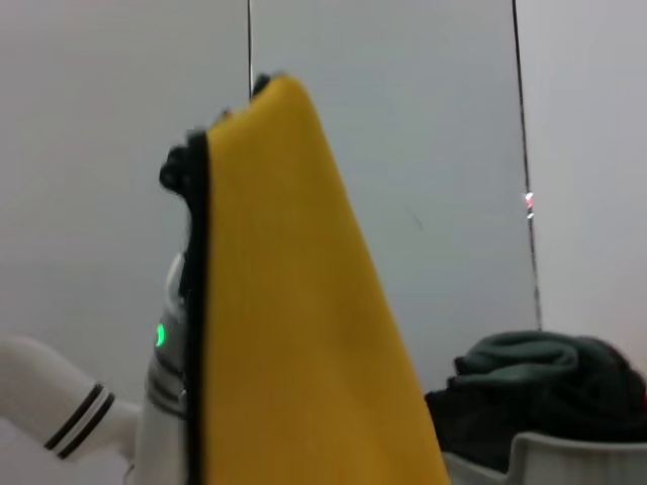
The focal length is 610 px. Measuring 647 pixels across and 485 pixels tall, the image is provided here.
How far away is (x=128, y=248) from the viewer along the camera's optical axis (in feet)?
2.64

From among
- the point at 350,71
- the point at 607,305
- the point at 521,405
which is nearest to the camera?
the point at 521,405

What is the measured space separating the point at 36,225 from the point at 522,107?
0.68 meters

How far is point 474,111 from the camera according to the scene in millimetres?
890

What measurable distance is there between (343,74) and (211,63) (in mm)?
185

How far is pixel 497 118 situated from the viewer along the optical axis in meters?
0.89

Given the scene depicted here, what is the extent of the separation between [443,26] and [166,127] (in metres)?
0.42

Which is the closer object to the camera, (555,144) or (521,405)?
(521,405)

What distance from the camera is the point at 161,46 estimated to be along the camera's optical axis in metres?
0.85

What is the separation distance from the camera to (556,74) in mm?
820

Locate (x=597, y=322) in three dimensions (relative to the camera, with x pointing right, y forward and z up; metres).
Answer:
(0.331, 0.763, -0.097)

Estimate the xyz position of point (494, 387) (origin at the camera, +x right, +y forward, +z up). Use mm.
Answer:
(164, 615, -143)

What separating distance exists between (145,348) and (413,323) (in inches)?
14.16

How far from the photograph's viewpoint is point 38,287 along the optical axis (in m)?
0.78

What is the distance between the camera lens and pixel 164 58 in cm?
85.1

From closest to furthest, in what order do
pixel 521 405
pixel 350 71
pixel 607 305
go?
pixel 521 405
pixel 607 305
pixel 350 71

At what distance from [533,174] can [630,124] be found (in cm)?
19.1

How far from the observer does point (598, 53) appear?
29.12 inches

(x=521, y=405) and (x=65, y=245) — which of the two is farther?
(x=65, y=245)

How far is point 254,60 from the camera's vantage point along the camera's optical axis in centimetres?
87.1

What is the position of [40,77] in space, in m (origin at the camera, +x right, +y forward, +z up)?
(-0.380, 0.813, 0.220)

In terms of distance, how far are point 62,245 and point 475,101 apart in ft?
1.97
